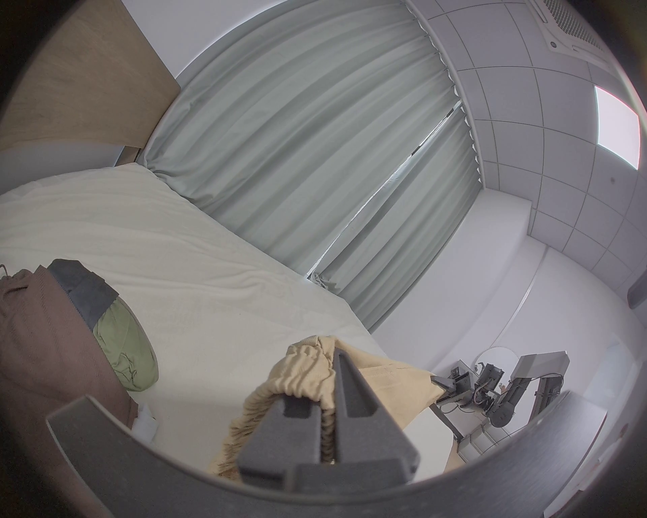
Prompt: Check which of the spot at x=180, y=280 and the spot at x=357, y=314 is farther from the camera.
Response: spot at x=357, y=314

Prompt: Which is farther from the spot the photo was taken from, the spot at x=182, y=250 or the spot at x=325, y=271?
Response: spot at x=325, y=271

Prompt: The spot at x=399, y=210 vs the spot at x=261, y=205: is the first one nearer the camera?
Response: No.

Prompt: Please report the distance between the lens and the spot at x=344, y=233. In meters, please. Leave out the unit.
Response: 1.40

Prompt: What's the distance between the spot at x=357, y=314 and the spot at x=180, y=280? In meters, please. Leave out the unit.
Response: 1.83

